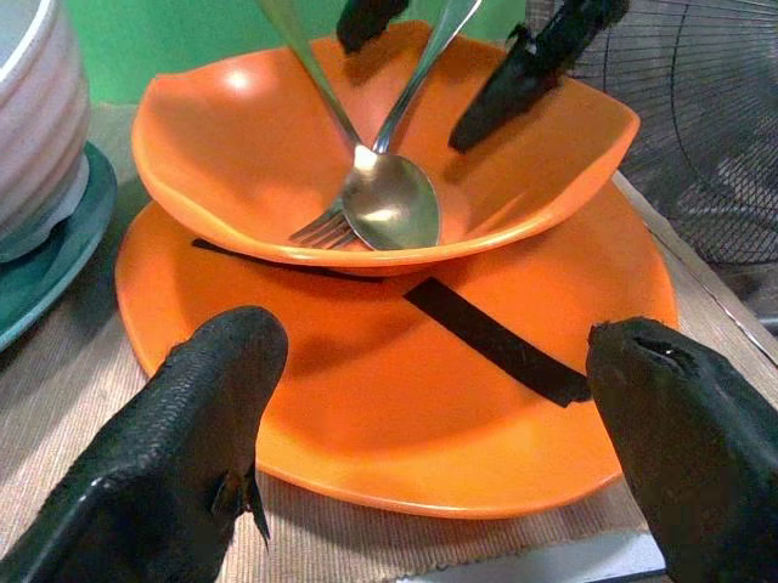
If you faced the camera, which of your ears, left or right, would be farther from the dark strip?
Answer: right
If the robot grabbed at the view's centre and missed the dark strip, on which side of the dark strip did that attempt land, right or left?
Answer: left
